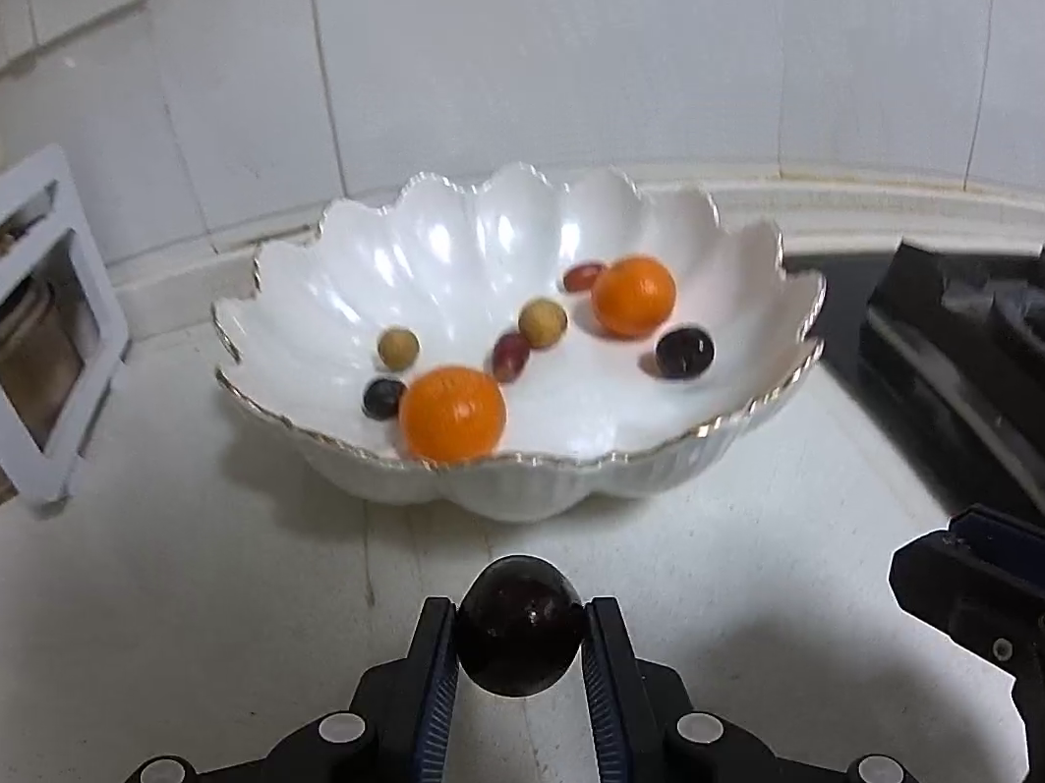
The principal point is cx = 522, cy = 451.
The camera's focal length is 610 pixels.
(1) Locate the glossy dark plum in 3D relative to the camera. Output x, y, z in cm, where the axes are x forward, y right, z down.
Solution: (11.0, 0.0, 3.2)
